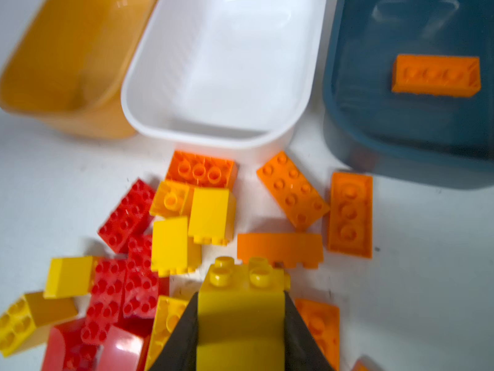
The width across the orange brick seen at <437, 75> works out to 3 cm.
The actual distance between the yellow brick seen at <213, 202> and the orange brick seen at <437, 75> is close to 23 cm.
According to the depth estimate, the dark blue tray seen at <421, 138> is 19 cm from the camera.
